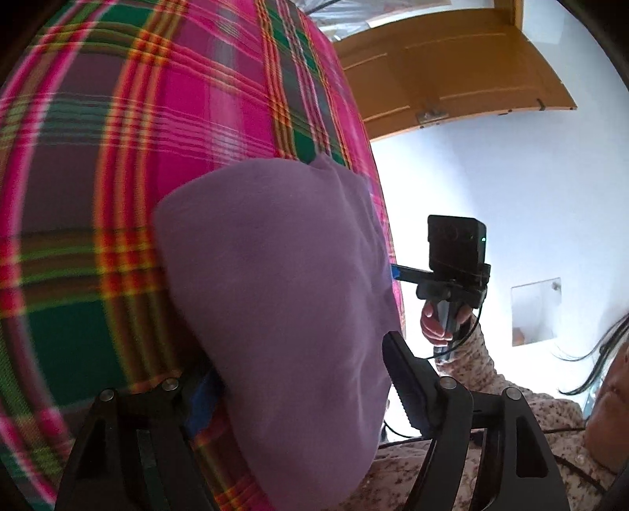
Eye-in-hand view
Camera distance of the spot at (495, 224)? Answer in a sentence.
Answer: It's roughly 113.3 cm from the lens.
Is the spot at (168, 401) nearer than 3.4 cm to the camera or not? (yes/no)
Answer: no
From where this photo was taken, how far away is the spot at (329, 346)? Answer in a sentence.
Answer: I'd say 12.2 cm.
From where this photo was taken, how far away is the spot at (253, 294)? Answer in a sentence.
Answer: The camera is 9.8 cm from the spot at (253, 294).
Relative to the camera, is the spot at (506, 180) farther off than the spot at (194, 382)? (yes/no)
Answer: yes
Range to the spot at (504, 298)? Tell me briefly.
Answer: 116.2 cm from the camera.
